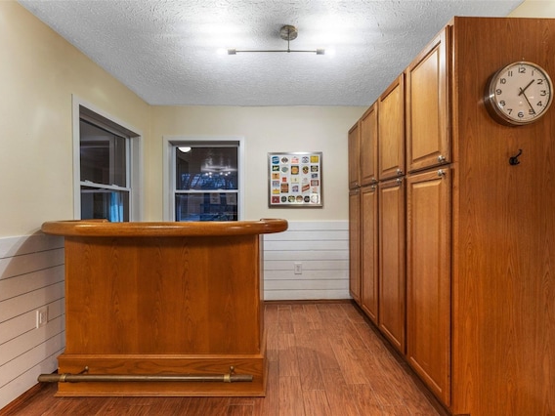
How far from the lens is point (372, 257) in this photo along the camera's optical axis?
97.3 inches

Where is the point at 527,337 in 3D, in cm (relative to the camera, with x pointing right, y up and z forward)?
(116, -60, 136)

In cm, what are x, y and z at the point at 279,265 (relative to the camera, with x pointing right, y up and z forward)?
(3, -63, 330)

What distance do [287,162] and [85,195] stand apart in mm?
1930

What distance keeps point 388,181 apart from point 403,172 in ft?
0.82

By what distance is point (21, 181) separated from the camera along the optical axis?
1.74 meters

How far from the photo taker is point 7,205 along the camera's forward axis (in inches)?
65.2

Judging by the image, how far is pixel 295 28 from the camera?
74.4 inches

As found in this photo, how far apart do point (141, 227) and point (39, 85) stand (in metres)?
1.21

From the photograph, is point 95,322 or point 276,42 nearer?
point 95,322

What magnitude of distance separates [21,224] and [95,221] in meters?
0.40

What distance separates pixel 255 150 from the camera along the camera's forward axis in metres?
3.33

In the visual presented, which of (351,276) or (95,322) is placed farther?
(351,276)

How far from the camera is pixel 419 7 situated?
1693 mm

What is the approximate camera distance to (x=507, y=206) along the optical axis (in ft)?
4.41

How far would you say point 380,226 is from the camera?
2.29m

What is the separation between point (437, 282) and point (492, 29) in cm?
122

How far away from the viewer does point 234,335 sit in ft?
5.60

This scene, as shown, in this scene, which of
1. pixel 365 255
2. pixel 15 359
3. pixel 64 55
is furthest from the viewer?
pixel 365 255

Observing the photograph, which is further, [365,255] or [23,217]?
[365,255]

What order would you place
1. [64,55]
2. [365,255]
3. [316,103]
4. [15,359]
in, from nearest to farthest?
[15,359]
[64,55]
[365,255]
[316,103]

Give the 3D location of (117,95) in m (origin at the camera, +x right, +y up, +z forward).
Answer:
(-1.43, 1.01, 2.70)

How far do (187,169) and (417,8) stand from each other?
2661 millimetres
